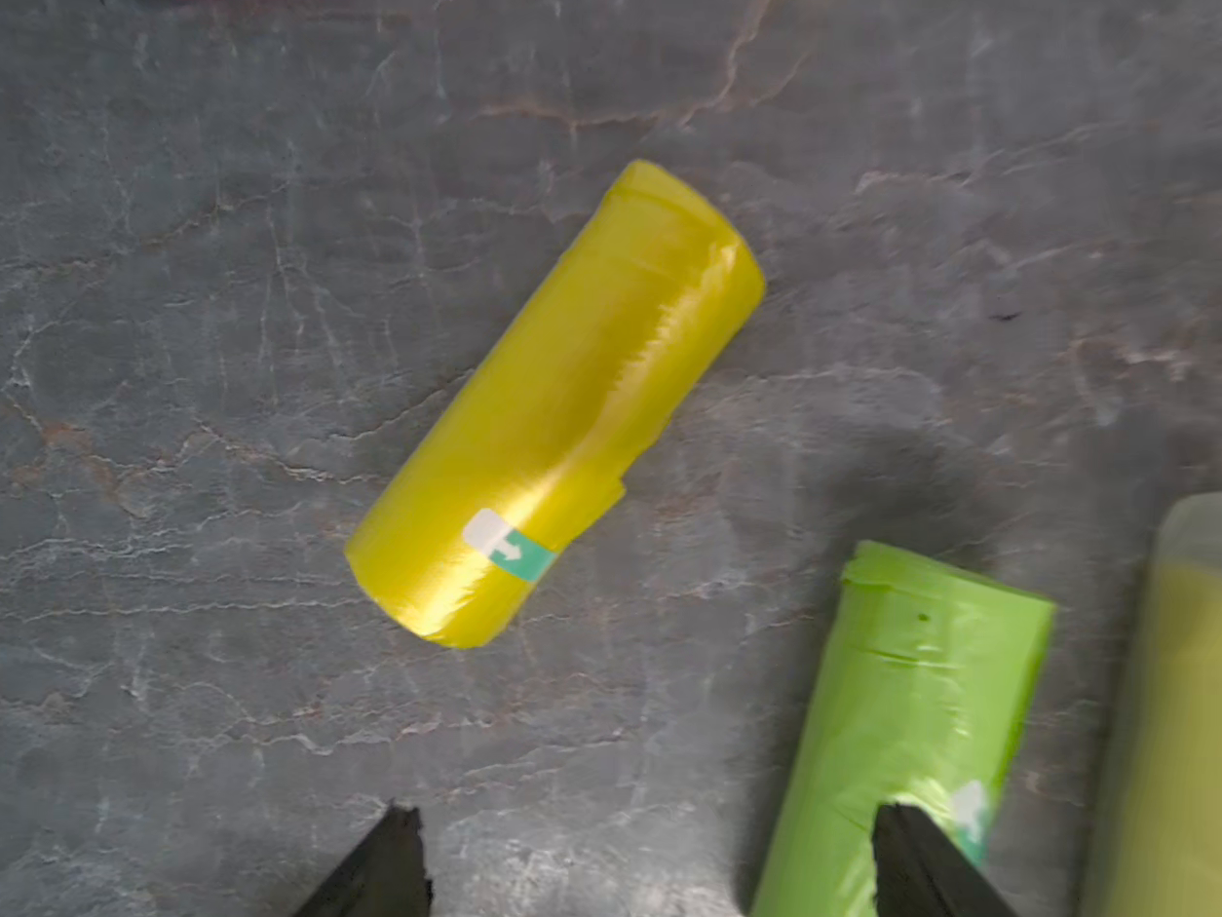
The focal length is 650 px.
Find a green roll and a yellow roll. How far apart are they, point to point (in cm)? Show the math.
Green roll: at (938, 639), depth ≈ 16.3 cm
Yellow roll: at (510, 477), depth ≈ 16.6 cm
Gap across the image ≈ 11.4 cm
Depth gap = 16.6 − 16.3 = 0.3 cm
Straight-line distance = √(gap across the image² + depth gap²) = √(11.4² + 0.3²) = 11.4 cm
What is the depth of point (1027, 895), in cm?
20.7
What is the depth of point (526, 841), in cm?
21.2
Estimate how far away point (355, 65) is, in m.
0.209
